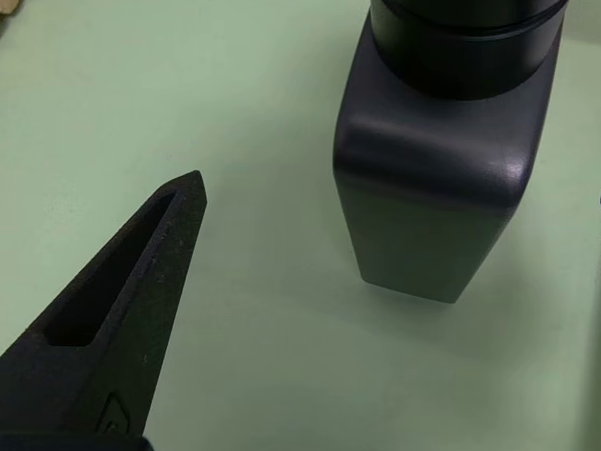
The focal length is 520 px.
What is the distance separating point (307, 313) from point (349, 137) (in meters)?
0.104

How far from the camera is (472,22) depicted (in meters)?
0.071

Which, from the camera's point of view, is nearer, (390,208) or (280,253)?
(390,208)

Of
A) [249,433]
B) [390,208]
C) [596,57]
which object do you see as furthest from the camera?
[596,57]

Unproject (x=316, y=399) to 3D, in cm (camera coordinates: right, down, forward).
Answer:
(0.6, 5.8, 17.5)

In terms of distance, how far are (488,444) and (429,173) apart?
11.4 cm

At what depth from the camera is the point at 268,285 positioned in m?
0.190

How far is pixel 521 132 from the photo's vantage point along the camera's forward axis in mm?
86

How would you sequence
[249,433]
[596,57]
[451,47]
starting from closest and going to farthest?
[451,47]
[249,433]
[596,57]

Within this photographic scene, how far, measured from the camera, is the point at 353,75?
0.309 feet

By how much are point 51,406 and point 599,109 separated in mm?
204

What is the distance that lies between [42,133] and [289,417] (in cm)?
15.3

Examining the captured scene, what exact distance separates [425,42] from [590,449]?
0.142 metres

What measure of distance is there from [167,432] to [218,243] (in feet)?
0.216

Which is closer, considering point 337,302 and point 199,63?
point 337,302

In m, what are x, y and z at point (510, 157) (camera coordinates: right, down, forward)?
(0.036, -0.011, 0.085)

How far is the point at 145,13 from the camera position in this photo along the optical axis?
239 mm

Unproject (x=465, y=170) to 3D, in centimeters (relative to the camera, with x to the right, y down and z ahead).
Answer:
(2.8, -1.0, 8.7)

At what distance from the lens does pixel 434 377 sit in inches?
6.75

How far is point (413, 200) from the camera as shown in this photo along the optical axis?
0.094m

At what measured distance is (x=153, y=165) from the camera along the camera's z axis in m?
0.213

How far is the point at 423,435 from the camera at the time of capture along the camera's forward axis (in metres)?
0.166

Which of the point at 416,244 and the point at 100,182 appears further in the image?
the point at 100,182
